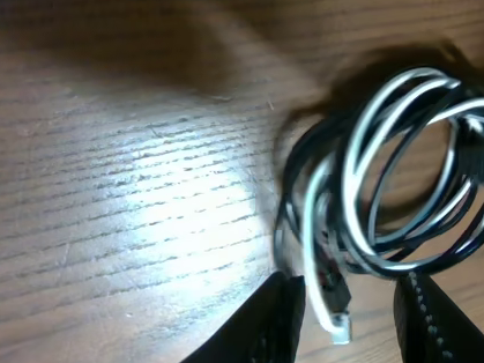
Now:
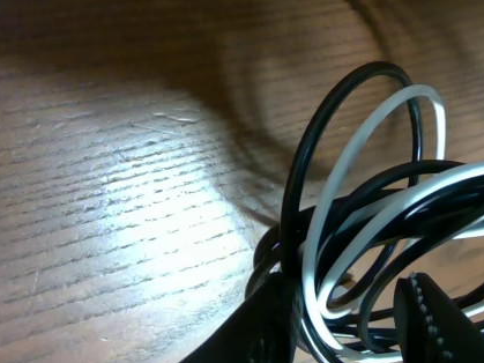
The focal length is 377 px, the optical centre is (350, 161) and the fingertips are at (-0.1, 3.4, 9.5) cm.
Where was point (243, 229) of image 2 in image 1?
[268, 212]
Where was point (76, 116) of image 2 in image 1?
[113, 88]
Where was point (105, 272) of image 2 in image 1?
[133, 248]
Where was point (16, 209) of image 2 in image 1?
[50, 180]
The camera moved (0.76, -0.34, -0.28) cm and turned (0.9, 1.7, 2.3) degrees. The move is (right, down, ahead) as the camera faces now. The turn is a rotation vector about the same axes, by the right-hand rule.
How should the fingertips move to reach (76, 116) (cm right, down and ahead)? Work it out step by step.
Same point in image 1: (113, 88)
Lens distortion: small
Corrected for the turn = (113, 88) rotated by (-0.9, -1.7, -2.3) degrees = (95, 103)
Shift in x = 95 - 76 = 19 px
Pixels from centre = 95 - 350 = -255 px
Depth = (focal length · move right - pixels from centre · move ahead) / shift = (377 · 0.76 - (-255) · (-0.28)) / 19 = (286.52 - 71.4) / 19 = 215.12 / 19 = 11.3 cm
Right of the camera = (x - centre x) · depth / focal length = (76 - 350) · 11.3 / 377 = -8.2 cm
Down from the camera = (y - centre y) · depth / focal length = (116 - 161) · 11.3 / 377 = -1.3 cm
From the fingertips = (right, down, depth) - fingertips = (-8.2, -1.3, 11.3) - (-0.1, 3.4, 9.5) = (-8.1, -4.7, 1.8) cm
Would the fingertips close on that exact spot? no
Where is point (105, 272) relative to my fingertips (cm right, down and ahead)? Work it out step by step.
Same point in image 1: (133, 248)
Lens distortion: small
Corrected for the turn = (133, 248) rotated by (-0.9, -1.7, -2.3) degrees = (121, 265)
Shift in x = 121 - 105 = 16 px
Pixels from centre = 121 - 350 = -229 px
Depth = (focal length · move right - pixels from centre · move ahead) / shift = (377 · 0.76 - (-229) · (-0.28)) / 16 = (286.52 - 64.12) / 16 = 222.4 / 16 = 13.9 cm
Right of the camera ≈ -9.2 cm
Down from the camera ≈ 4.1 cm
From the fingertips = (right, down, depth) - fingertips = (-9.2, 4.1, 13.9) - (-0.1, 3.4, 9.5) = (-9.1, 0.7, 4.4) cm
Would the fingertips close on that exact spot? no
